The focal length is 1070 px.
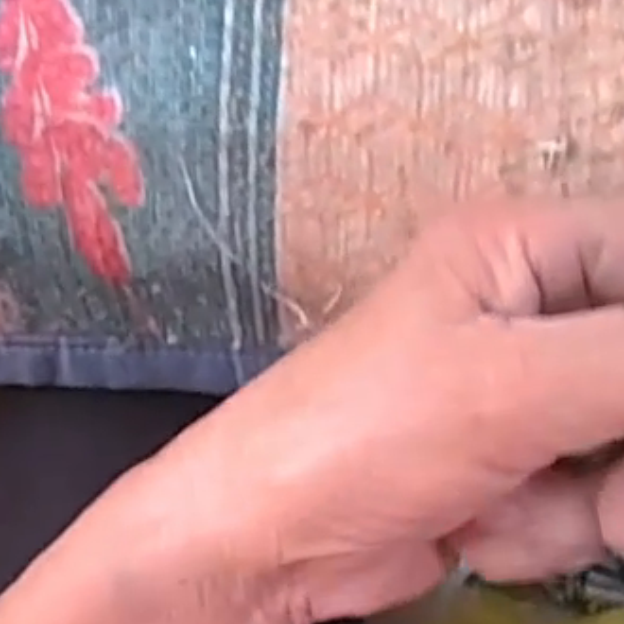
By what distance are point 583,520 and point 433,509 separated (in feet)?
0.134

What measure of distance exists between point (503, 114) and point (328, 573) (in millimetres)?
111

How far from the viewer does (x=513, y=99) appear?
24.8 centimetres

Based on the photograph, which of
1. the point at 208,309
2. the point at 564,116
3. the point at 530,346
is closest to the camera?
the point at 530,346

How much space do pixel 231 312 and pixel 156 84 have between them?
0.232 ft

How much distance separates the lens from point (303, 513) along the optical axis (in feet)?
0.669

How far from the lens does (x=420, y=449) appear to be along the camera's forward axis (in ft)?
0.646

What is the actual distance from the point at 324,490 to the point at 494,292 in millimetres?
52

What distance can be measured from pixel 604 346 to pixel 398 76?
8.5 centimetres

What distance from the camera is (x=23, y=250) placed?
0.897 feet

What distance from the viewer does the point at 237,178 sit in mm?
257

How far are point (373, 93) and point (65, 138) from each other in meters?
0.075

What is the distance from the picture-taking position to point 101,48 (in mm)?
250

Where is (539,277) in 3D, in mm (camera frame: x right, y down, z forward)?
(45, -7, 218)

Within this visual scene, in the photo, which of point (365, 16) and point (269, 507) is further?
point (365, 16)

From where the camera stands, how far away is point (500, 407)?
198 mm

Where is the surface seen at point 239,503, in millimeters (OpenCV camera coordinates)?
(-14, 37, 209)

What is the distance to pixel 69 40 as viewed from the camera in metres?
0.250

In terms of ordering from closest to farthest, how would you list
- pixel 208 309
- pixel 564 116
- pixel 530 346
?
pixel 530 346
pixel 564 116
pixel 208 309

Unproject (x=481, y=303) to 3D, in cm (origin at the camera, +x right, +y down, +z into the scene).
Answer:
(3.3, -0.2, 21.4)

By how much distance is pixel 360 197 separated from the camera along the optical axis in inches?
10.17

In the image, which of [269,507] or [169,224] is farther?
[169,224]
